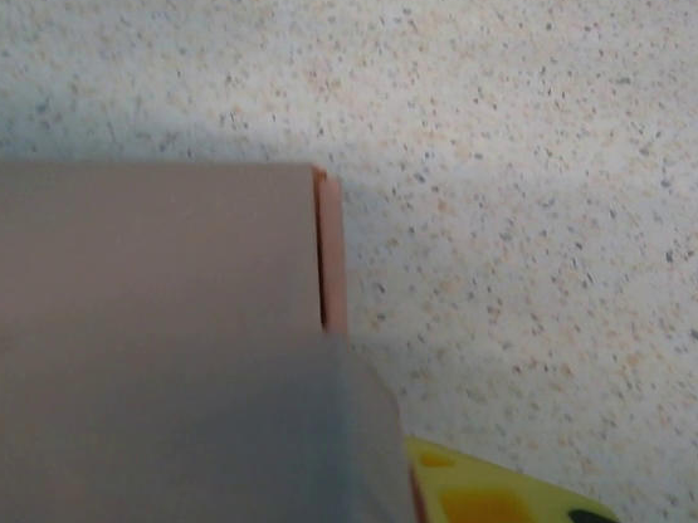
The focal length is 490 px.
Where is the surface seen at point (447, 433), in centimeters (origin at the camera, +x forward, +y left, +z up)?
(14.5, -2.9, -5.1)

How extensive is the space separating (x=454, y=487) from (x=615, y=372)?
11.4cm

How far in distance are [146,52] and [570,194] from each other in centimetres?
19.1

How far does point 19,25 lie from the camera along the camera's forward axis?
222 millimetres

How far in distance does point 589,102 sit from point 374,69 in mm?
98

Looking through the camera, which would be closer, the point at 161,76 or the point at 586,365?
the point at 586,365

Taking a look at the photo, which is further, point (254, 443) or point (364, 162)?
point (364, 162)

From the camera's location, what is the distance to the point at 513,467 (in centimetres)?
14.1

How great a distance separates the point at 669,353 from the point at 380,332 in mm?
98

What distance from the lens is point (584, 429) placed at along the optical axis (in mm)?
148

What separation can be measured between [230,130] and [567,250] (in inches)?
5.46

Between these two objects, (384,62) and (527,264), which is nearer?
(527,264)

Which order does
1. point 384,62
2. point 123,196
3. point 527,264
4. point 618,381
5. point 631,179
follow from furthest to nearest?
point 384,62, point 631,179, point 527,264, point 618,381, point 123,196

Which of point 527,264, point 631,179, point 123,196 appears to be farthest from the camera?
point 631,179

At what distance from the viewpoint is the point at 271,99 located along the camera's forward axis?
21.0cm

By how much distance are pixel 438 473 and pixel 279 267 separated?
2.45 inches

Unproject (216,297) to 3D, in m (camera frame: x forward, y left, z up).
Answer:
(0.111, 0.030, -0.008)

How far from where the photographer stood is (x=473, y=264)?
176 millimetres

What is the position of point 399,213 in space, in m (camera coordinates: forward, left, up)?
(0.185, -0.019, 0.018)

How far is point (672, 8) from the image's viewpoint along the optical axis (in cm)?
26.7

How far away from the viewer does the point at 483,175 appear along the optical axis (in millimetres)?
197

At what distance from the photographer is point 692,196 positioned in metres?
0.199

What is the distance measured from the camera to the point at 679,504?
0.456ft
